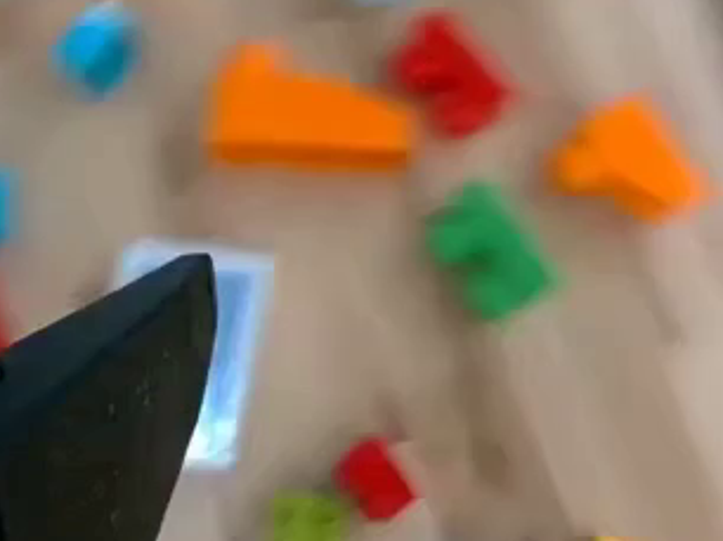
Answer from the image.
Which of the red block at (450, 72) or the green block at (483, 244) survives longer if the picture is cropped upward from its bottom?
the red block
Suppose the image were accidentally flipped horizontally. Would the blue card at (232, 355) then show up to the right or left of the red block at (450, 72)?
right
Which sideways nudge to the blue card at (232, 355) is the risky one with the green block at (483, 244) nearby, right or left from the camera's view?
right
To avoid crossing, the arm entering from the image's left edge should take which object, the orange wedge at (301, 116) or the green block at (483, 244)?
the orange wedge
